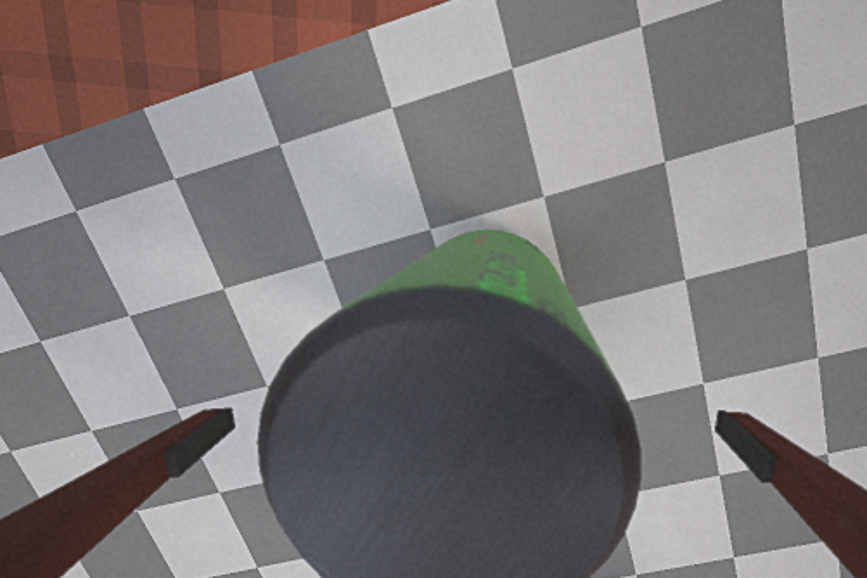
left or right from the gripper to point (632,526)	right
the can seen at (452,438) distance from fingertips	31 mm
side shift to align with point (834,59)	130 mm right
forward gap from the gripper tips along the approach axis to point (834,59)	90 mm
